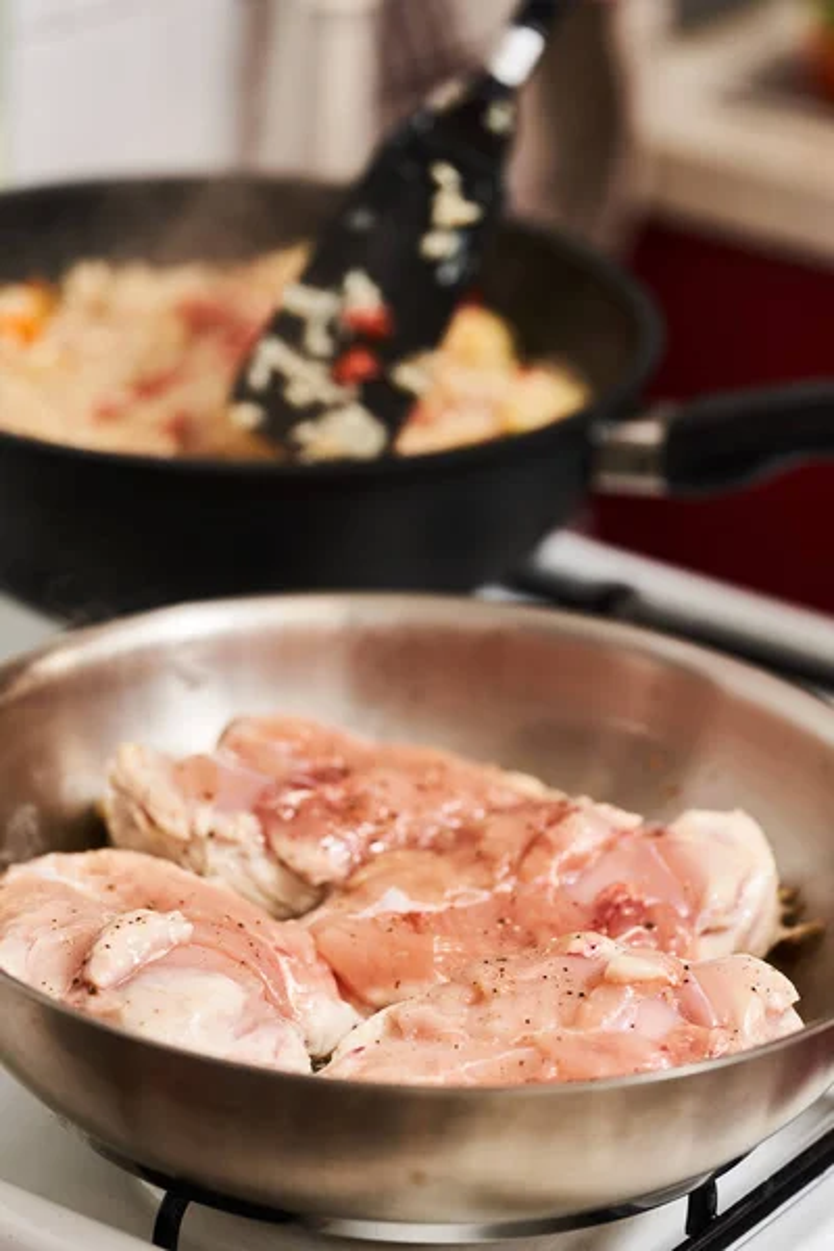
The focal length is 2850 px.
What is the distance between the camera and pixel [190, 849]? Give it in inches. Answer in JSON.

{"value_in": 32.2}

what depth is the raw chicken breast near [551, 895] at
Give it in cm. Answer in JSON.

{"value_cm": 79.2}

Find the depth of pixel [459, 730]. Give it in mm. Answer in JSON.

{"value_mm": 910}

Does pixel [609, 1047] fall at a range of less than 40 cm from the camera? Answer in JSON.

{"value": false}

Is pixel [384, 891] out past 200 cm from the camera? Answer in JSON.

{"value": false}

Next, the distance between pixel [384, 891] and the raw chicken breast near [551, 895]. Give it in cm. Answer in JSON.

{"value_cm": 4.6}

